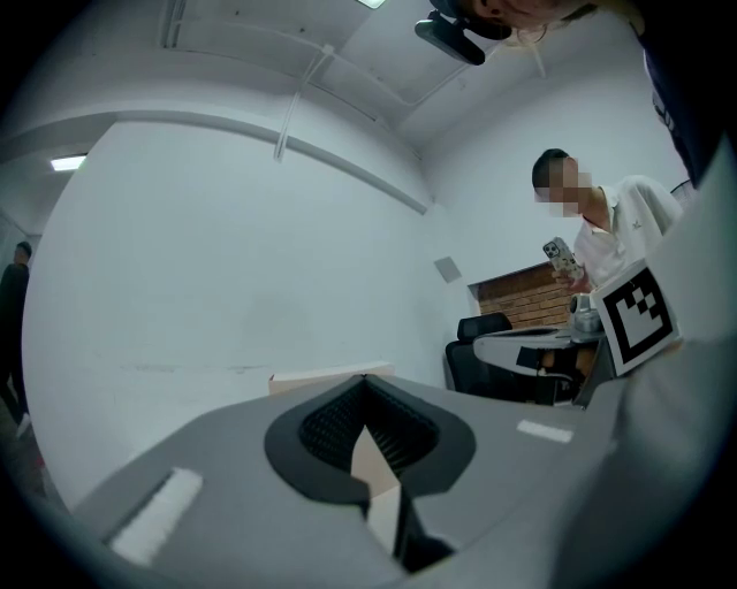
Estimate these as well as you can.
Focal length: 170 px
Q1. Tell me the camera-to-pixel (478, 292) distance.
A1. 142.5 cm from the camera.

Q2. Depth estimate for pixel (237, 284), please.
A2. Looks like 51.8 cm.

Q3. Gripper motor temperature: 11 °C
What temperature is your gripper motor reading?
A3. My gripper motor is reading 11 °C.

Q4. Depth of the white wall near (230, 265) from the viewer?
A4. Roughly 51.5 cm.

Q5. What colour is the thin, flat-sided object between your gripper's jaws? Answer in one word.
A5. Beige

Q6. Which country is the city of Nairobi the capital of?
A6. Kenya

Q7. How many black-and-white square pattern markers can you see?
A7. I can see one black-and-white square marker.

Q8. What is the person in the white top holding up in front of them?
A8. A phone

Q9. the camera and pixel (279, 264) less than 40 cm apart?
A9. no

